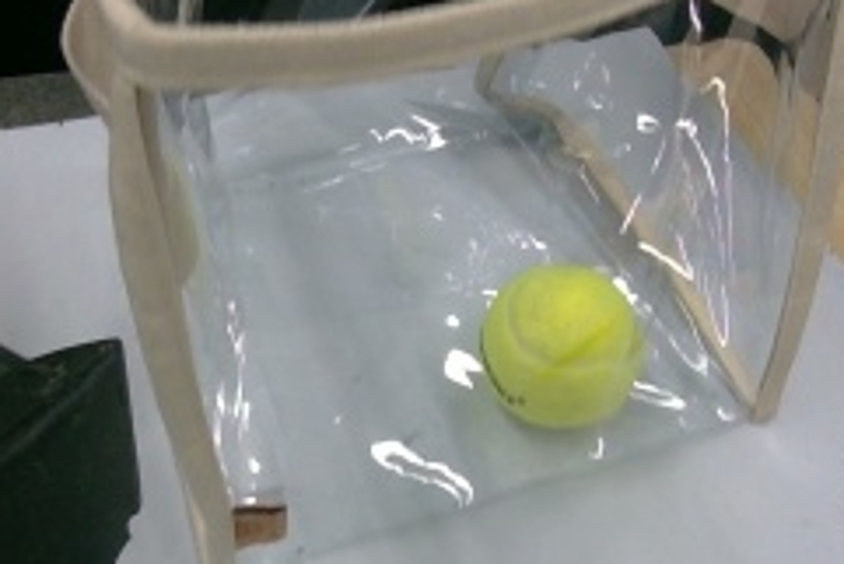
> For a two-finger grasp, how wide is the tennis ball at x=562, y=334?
Around 0.063 m
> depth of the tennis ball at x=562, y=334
Around 0.284 m
